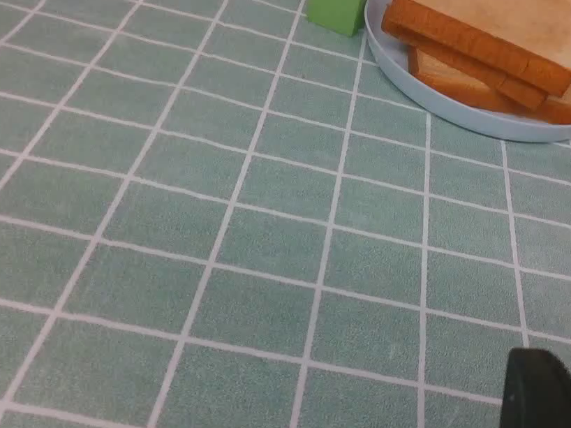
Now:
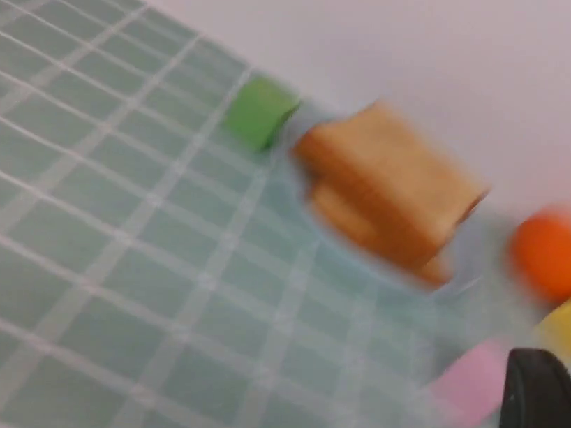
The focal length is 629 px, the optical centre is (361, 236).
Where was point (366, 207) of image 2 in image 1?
[476, 61]
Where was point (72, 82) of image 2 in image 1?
[154, 16]
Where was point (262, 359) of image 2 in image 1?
[407, 238]
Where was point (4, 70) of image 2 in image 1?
[90, 23]
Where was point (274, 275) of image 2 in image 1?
[398, 155]
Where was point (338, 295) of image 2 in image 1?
[469, 160]
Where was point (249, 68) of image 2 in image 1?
out of view
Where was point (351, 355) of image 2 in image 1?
[497, 216]
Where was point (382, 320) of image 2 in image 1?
[521, 175]
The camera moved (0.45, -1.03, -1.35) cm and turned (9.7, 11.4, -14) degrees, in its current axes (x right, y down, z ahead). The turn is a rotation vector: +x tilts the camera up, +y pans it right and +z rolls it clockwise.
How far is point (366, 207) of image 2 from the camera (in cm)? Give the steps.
Same point in image 1: (476, 61)
Lens distortion: small
With the camera's turn undone = (476, 61) rotated by (-9.7, -11.4, 14) degrees = (373, 190)
Shift in y = 190 - 207 = -17 px
Pixels from centre = 190 - 236 = -46 px
Depth = (focal length * move down - pixels from centre * move ahead) / shift = (629 * (-1.03) - (-46) * (-1.35)) / (-17) = (-647.87 - 62.1) / (-17) = -709.97 / (-17) = 41.8 cm
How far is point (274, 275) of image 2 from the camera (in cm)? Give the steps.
Same point in image 1: (398, 155)
Lens distortion: small
With the camera's turn undone = (398, 155) rotated by (-9.7, -11.4, 14) degrees = (279, 257)
Shift in y = 257 - 275 = -18 px
Pixels from centre = 257 - 236 = 21 px
Depth = (focal length * move down - pixels from centre * move ahead) / shift = (629 * (-1.03) - 21 * (-1.35)) / (-18) = (-647.87 - (-28.35)) / (-18) = -619.52 / (-18) = 34.4 cm
